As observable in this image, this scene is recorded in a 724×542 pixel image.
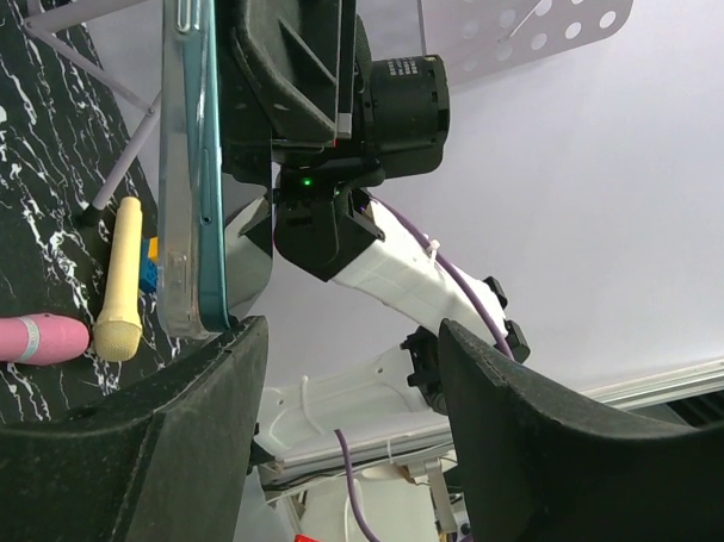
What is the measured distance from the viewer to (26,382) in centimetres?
40.7

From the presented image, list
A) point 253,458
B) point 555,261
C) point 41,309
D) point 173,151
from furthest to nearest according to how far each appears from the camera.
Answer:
1. point 555,261
2. point 253,458
3. point 41,309
4. point 173,151

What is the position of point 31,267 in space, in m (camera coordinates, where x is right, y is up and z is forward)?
(-0.323, 0.004, 0.448)

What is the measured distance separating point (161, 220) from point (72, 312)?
45.0 cm

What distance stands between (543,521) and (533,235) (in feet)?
2.47

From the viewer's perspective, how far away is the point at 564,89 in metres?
0.69

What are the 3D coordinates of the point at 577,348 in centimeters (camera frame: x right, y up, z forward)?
(39.2, -14.1, 84.7)

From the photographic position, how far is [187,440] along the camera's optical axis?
0.263 feet

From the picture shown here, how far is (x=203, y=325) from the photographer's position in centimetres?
12.8

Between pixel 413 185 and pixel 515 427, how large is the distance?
68.2cm

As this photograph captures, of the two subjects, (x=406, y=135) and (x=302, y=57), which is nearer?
(x=302, y=57)

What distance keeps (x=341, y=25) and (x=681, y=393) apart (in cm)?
92.3

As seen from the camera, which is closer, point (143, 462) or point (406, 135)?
point (143, 462)

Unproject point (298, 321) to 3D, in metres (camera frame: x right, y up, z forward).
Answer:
(-0.112, -0.089, 0.829)

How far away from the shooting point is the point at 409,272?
0.37 meters

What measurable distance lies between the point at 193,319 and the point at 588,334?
2.780 feet

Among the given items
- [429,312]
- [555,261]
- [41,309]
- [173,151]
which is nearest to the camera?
[173,151]

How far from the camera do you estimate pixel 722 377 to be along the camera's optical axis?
0.83 m

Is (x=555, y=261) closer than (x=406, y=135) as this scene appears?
No

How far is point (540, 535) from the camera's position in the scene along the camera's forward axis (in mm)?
72

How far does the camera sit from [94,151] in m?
0.61

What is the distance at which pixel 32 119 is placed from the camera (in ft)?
1.65

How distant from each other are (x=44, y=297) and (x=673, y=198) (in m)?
0.88
